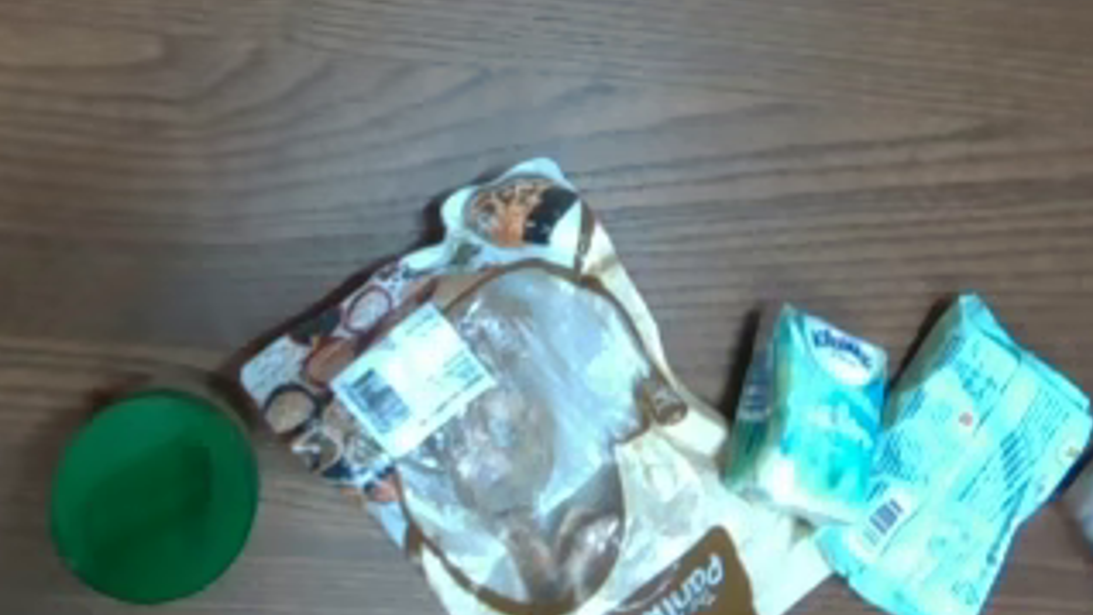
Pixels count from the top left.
Sweeping your gaze from the left side of the picture, which of the teal packet seen at (816,379) or the green lid would you notice later? Answer: the teal packet
Which way in the image would the teal packet seen at (816,379) need to slide to cover the green lid, right or left? Answer: left
